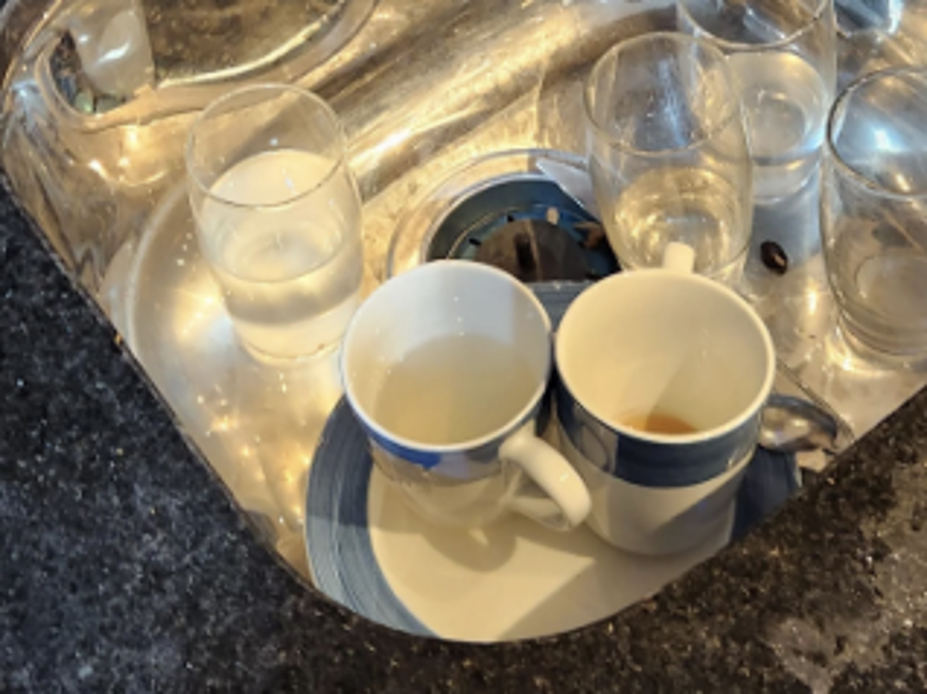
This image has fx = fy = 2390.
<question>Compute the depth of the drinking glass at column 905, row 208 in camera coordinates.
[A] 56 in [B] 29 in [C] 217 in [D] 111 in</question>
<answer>[B]</answer>
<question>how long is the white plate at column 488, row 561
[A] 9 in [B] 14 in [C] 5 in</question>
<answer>[C]</answer>
